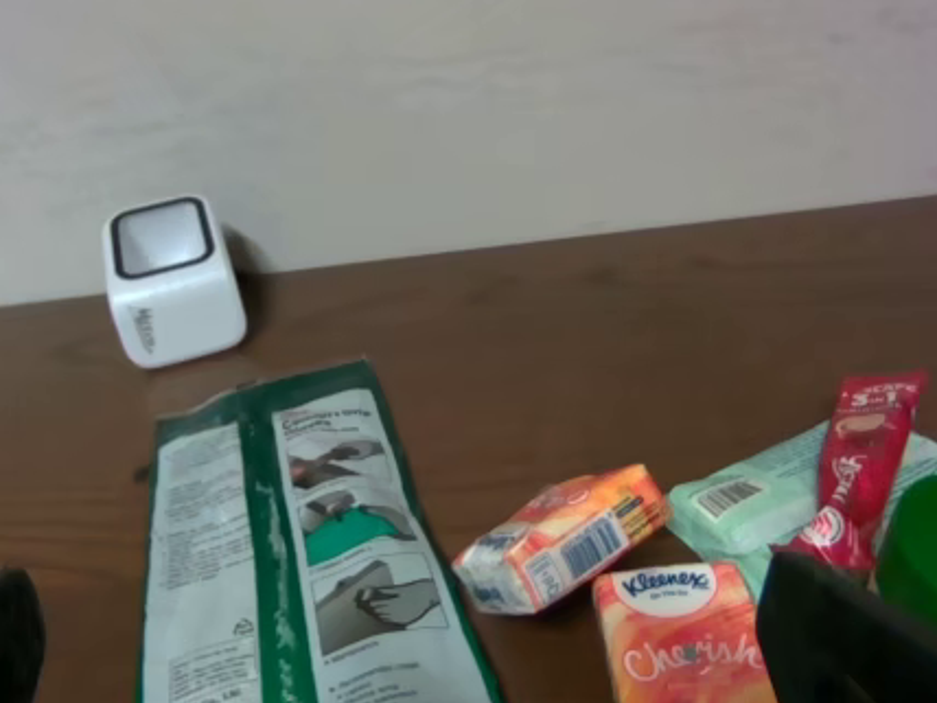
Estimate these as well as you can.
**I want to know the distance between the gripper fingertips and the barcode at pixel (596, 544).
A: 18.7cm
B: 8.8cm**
A

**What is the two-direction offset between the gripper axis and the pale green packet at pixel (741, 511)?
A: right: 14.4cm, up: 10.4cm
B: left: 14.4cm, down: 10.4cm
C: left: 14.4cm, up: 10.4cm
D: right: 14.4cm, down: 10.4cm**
D

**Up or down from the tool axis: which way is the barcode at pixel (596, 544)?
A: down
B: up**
A

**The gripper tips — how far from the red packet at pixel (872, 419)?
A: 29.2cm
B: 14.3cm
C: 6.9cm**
A

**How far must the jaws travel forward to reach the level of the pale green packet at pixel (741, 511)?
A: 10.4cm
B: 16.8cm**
B

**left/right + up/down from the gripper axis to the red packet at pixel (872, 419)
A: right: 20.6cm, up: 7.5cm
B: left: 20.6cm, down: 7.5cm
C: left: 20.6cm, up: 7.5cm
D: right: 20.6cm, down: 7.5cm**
D

